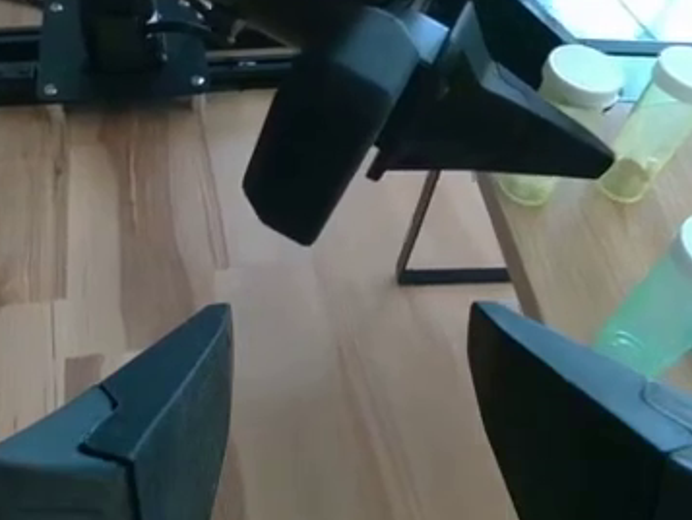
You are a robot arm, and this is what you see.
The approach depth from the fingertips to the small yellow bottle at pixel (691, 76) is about 13.5 centimeters.
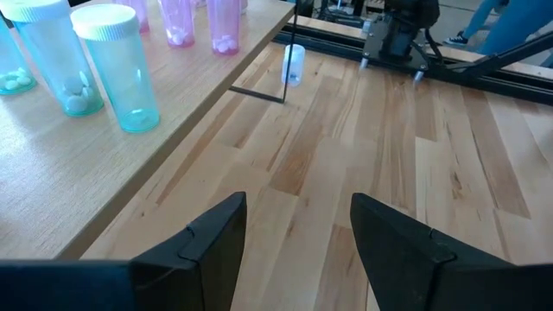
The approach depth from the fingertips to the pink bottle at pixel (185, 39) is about 15.9 centimeters.
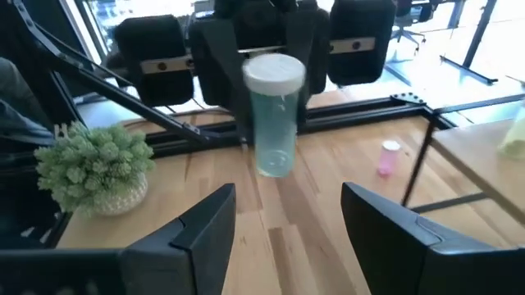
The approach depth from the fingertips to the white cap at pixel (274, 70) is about 1.9 centimeters.
